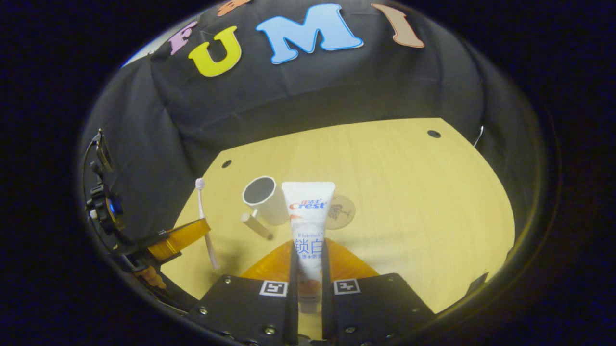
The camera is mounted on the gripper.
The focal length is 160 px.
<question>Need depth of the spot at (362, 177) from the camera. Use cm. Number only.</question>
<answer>38.3</answer>
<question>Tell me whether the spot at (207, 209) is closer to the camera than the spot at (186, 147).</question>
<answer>Yes</answer>
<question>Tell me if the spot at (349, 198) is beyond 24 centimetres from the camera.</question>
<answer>Yes</answer>
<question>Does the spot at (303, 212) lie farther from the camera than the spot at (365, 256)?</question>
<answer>No</answer>
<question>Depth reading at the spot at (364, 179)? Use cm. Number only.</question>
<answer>37.6</answer>
